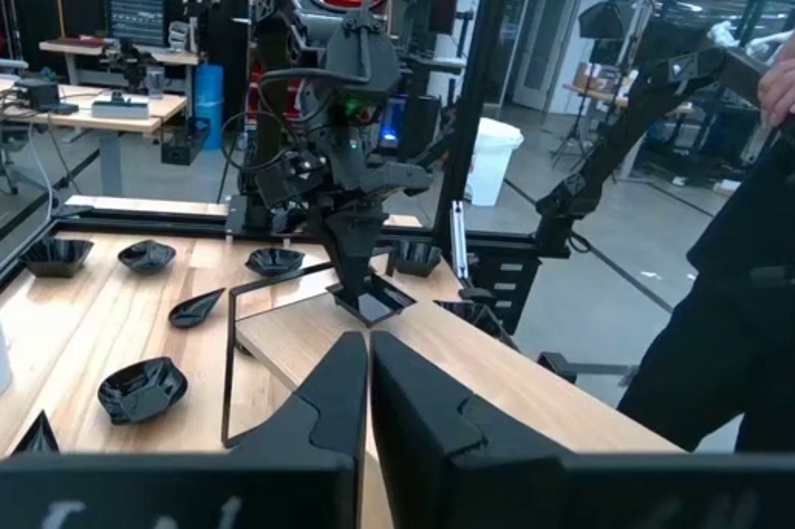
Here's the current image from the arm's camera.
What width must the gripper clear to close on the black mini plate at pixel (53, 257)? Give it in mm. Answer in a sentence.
My estimate is 91 millimetres.

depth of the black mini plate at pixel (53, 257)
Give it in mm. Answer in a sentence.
The camera is 776 millimetres from the black mini plate at pixel (53, 257).

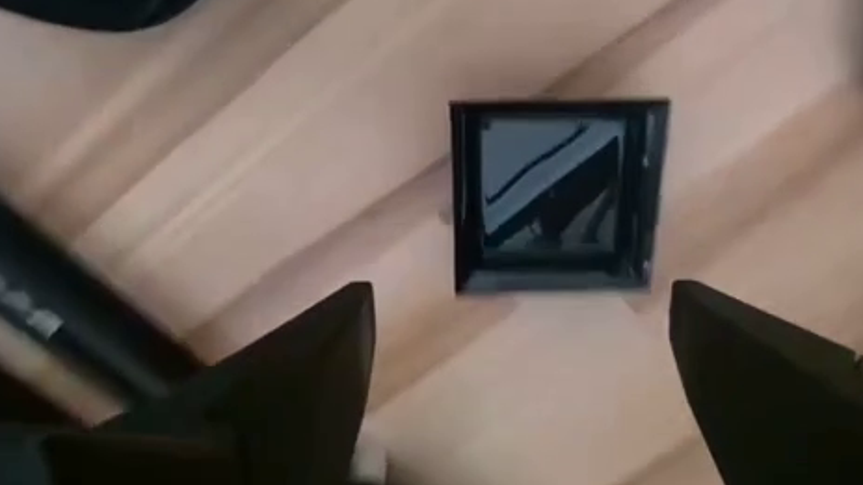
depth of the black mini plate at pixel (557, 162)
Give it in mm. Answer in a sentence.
The camera is 181 millimetres from the black mini plate at pixel (557, 162).

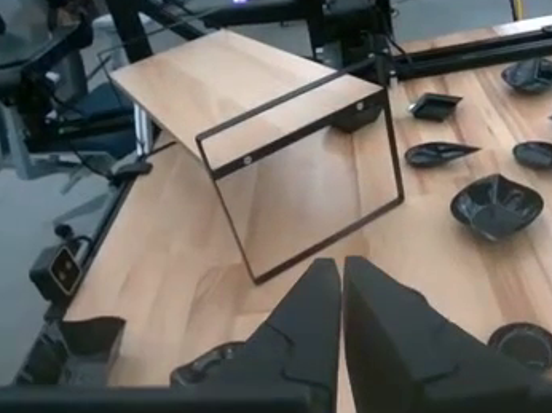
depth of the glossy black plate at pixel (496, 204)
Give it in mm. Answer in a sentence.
The camera is 527 millimetres from the glossy black plate at pixel (496, 204).

